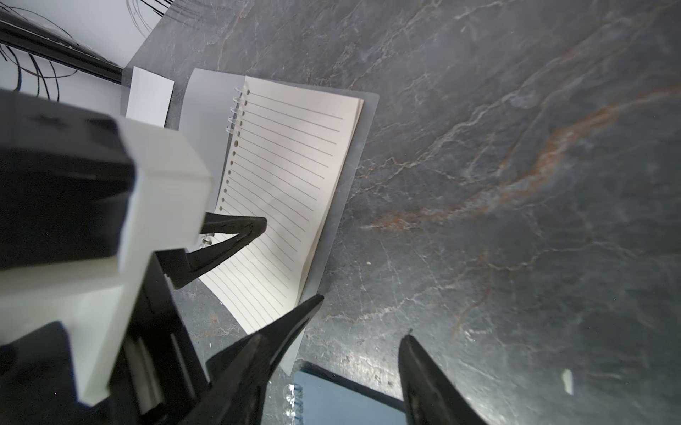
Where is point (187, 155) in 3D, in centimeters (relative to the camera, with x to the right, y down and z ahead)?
(-4.6, -1.6, 7.4)

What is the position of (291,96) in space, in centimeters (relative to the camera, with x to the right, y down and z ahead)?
(-3.6, -9.1, 20.2)

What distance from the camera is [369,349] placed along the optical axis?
0.15 metres

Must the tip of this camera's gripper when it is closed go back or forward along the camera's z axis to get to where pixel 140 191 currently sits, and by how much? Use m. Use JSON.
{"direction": "back", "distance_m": 0.036}

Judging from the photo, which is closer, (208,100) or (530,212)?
(530,212)

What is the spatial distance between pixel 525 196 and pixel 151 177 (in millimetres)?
141

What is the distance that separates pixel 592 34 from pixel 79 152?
0.17 metres

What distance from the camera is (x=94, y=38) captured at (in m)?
0.52

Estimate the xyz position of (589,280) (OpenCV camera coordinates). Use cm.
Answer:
(10.2, 2.6, 9.4)

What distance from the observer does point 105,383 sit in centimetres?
9.0

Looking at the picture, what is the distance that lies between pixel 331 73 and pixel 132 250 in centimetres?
16.4

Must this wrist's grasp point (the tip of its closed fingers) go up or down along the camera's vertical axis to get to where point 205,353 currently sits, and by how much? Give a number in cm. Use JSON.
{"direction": "down", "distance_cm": 10.3}

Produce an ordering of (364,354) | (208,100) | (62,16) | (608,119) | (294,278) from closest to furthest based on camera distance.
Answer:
(608,119), (364,354), (294,278), (208,100), (62,16)

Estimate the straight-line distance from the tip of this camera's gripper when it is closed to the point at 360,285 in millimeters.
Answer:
64

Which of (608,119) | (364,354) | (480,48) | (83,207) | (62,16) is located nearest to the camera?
(83,207)

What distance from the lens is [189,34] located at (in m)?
0.34

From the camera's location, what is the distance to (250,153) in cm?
23.4

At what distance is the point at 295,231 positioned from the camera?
0.19 m

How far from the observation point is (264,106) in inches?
8.82

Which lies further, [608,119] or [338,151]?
[338,151]

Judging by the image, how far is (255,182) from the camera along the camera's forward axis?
22.9cm

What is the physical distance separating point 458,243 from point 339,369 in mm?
113

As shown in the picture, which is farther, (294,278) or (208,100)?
(208,100)

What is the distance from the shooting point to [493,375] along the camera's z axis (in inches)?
4.41

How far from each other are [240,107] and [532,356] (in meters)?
0.28

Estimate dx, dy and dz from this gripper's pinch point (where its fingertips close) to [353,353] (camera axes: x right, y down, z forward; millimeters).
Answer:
(13, 38, 62)

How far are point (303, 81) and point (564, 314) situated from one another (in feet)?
0.68
